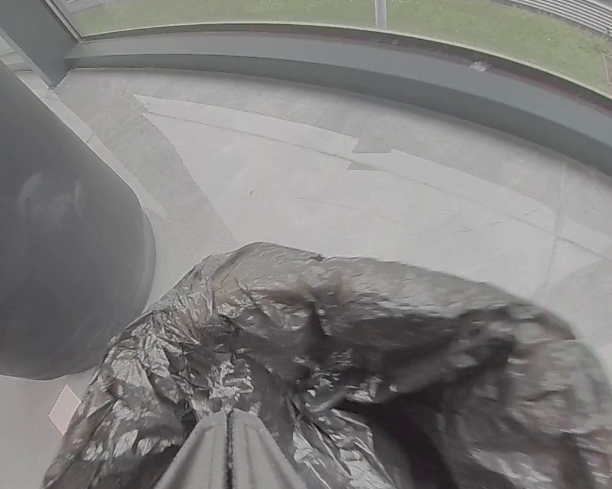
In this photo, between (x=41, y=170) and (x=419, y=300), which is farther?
(x=41, y=170)

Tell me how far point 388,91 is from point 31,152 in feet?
1.48

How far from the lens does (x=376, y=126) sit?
44.7cm

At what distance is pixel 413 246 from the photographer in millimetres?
372

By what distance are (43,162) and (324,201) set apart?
12.33 inches

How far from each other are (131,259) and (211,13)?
0.51m

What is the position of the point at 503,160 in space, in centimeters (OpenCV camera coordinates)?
(26.1, -10.6, 39.9)

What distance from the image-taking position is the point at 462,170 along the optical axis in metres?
0.40

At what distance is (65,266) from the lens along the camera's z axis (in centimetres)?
23.9

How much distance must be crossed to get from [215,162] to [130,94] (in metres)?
0.33

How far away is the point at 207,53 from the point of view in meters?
0.52

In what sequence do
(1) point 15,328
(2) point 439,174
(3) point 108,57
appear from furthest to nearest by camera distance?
(3) point 108,57 → (2) point 439,174 → (1) point 15,328

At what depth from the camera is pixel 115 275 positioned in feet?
1.01

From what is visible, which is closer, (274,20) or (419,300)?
(419,300)

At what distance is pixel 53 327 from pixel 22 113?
0.20m

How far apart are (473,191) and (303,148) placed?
0.23 metres

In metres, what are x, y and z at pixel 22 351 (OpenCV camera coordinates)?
(-0.268, 0.107, 0.226)

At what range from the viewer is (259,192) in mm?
430

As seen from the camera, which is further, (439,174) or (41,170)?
(439,174)

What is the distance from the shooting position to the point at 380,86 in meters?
0.45

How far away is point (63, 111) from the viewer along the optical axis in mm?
636

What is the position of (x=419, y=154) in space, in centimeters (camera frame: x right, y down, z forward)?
(15.0, -11.4, 41.9)

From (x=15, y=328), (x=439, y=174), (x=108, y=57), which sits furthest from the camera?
(x=108, y=57)
